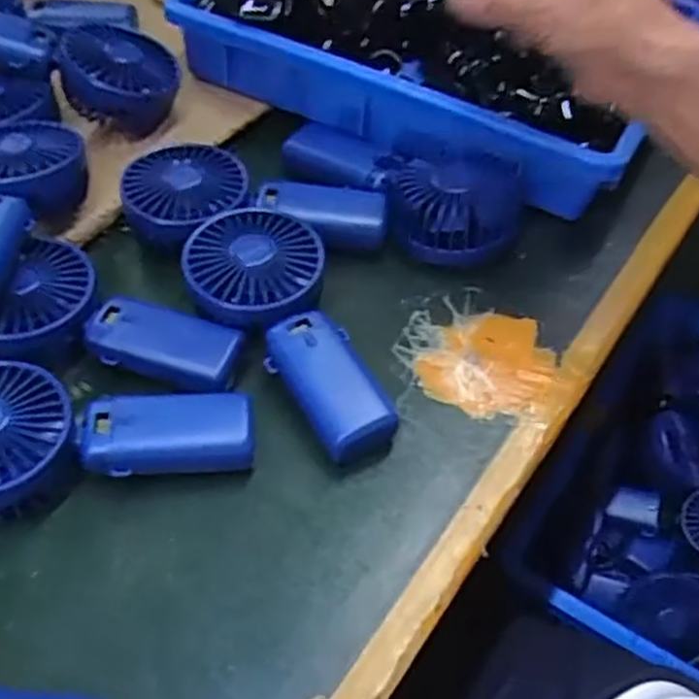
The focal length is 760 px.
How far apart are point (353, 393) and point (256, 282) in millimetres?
97

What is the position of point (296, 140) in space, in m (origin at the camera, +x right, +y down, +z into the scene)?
(-0.041, -0.154, 0.577)

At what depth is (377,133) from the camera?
56.0cm

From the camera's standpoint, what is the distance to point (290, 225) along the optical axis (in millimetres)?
496

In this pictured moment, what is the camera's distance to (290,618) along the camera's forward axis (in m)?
0.37

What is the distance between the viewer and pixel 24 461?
376mm

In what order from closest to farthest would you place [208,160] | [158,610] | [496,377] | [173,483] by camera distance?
[158,610]
[173,483]
[496,377]
[208,160]

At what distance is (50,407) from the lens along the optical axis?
40.2 cm

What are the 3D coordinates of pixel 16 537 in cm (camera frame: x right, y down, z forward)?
(-17.8, 10.0, 38.7)

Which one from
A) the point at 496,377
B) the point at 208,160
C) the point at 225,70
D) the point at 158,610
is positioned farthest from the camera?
the point at 225,70

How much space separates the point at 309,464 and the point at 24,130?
31.1 centimetres

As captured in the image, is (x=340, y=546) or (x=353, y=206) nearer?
(x=340, y=546)

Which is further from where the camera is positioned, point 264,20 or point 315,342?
point 264,20

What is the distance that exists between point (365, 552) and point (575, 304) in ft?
0.84

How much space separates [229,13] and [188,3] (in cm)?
3.4

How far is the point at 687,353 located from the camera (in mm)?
924

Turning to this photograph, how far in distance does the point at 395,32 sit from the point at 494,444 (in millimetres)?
375

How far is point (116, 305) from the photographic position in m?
0.46

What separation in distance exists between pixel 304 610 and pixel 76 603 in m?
0.12

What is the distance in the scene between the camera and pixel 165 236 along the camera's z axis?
50.9 cm

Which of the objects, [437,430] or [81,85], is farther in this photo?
[81,85]

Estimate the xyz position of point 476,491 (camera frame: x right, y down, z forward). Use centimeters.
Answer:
(6.8, 7.9, 41.6)

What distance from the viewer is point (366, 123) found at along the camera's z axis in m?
0.56
